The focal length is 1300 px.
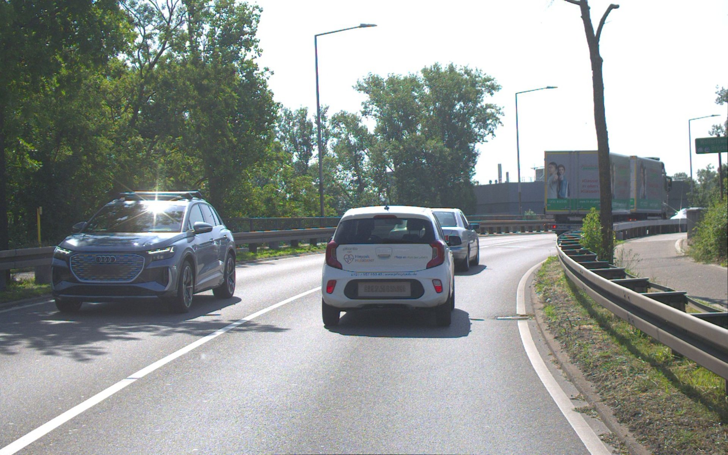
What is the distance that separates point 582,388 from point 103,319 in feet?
26.5

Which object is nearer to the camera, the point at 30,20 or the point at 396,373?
the point at 396,373

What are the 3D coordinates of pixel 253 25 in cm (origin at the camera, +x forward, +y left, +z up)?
(4540, 377, 684)

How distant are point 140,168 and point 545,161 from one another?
2158 centimetres

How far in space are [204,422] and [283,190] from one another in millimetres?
44782

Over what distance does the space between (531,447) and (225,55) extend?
120 feet

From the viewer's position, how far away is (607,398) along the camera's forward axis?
32.0 ft

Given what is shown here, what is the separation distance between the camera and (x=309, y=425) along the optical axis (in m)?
8.98

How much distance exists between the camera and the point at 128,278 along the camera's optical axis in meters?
18.2

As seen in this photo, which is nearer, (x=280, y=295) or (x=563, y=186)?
(x=280, y=295)

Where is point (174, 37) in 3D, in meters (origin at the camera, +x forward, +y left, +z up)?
(40.07, 5.78, 5.69)

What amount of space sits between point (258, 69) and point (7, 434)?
122ft

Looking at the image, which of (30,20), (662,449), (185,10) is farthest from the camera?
(185,10)

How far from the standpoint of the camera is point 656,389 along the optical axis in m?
9.41

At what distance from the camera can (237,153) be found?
142 feet

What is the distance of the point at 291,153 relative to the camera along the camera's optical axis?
2018 inches

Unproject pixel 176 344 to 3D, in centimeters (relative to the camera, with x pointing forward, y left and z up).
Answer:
(1397, 199, -129)

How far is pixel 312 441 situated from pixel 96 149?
27.0 meters

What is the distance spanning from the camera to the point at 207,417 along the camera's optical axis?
9.40 meters

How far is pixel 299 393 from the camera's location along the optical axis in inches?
415

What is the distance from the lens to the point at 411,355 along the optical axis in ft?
42.8

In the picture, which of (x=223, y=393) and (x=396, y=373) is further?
(x=396, y=373)

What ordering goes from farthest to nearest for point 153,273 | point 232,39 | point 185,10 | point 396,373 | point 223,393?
1. point 232,39
2. point 185,10
3. point 153,273
4. point 396,373
5. point 223,393
